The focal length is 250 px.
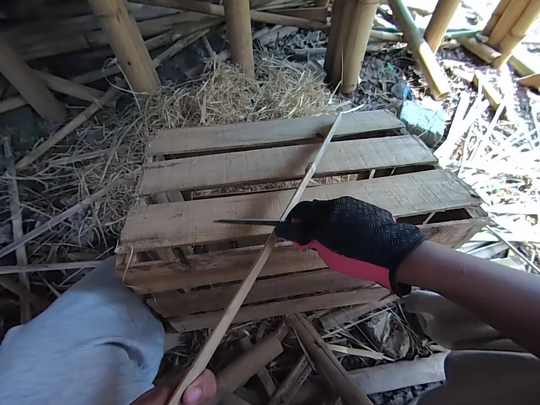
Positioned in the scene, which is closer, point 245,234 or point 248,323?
point 245,234

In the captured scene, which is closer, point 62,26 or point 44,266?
point 44,266

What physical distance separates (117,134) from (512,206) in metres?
1.59

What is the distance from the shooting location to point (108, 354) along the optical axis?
285 millimetres

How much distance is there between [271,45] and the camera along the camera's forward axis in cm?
151.5

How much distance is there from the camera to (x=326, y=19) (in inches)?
48.14

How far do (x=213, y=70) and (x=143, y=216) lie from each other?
2.659 ft

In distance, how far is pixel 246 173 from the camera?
1.556 feet

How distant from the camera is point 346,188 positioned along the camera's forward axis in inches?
17.59

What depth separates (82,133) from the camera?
1.09 m

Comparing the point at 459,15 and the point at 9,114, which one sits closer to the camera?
the point at 9,114

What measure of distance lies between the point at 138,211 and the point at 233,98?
29.30 inches

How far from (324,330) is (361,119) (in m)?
0.55

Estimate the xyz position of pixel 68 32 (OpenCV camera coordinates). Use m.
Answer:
(-0.975, -0.821, 1.192)

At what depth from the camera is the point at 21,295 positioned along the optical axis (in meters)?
0.70

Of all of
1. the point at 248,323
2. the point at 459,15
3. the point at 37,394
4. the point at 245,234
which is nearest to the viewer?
the point at 37,394

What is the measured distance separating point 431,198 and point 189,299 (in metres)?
0.48

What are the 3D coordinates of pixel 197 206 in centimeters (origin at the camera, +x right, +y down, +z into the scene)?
(-12.5, 0.7, 42.3)

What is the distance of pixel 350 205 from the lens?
259mm

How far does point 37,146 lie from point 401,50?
1969 mm

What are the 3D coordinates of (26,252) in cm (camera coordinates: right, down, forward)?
(-76.1, 15.7, 77.0)

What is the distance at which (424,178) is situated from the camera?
458mm

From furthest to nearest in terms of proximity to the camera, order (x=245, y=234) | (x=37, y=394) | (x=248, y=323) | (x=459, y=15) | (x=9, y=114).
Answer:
(x=459, y=15) > (x=9, y=114) > (x=248, y=323) > (x=245, y=234) > (x=37, y=394)
